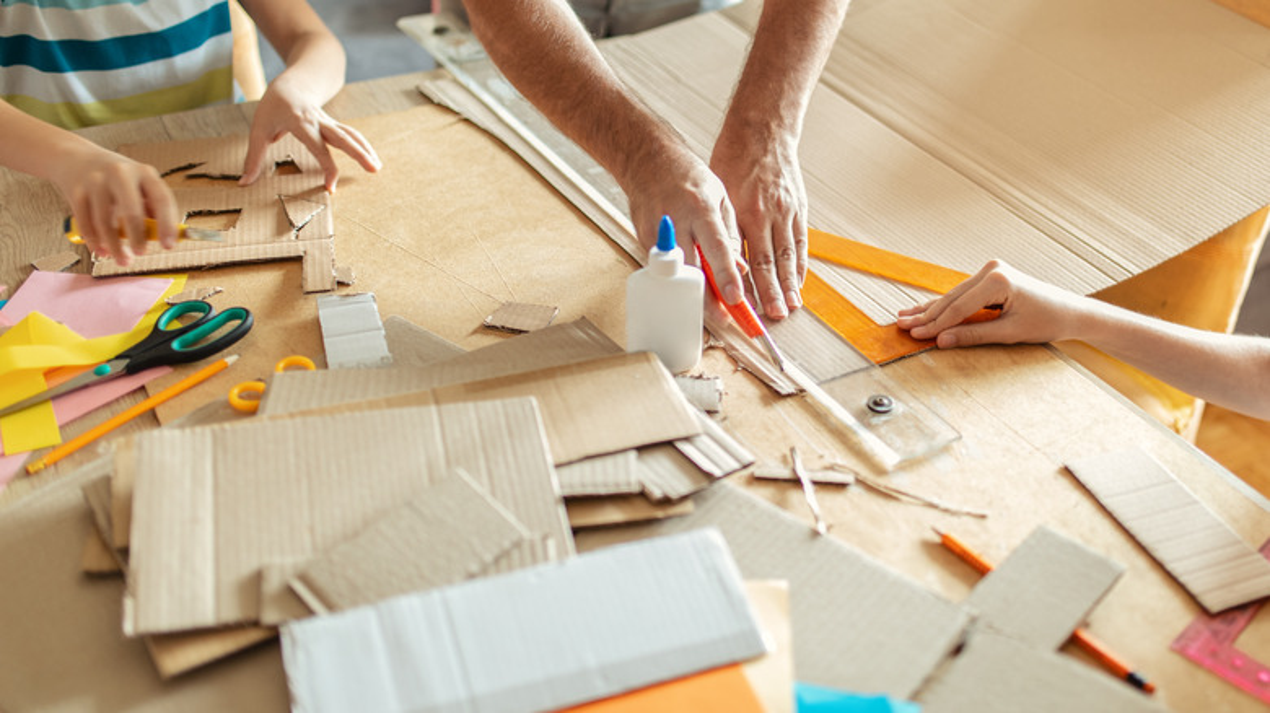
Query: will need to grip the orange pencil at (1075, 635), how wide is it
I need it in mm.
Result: Roughly 7 millimeters.
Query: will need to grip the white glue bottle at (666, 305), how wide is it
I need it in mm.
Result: Roughly 53 millimeters.
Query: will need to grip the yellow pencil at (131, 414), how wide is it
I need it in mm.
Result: Roughly 7 millimeters.
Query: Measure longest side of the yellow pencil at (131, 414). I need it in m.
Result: Roughly 0.169 meters.
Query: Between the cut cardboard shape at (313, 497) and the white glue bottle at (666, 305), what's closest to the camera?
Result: The cut cardboard shape.
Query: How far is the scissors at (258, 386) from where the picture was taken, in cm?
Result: Roughly 88.0 centimeters.
